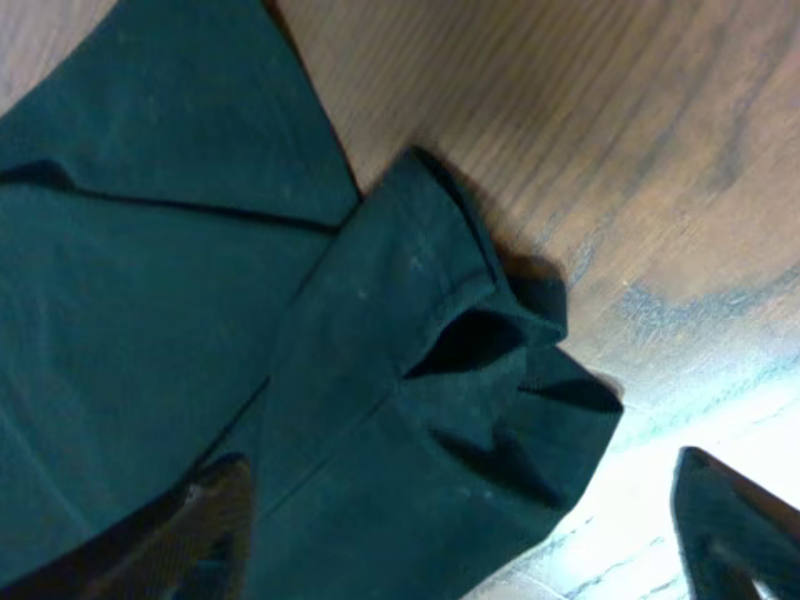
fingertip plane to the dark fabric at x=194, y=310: 15 centimeters
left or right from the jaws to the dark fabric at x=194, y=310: left
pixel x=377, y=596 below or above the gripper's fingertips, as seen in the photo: below
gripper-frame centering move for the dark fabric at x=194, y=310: 12 centimeters left; 4 centimeters down
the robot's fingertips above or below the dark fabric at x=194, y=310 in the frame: below
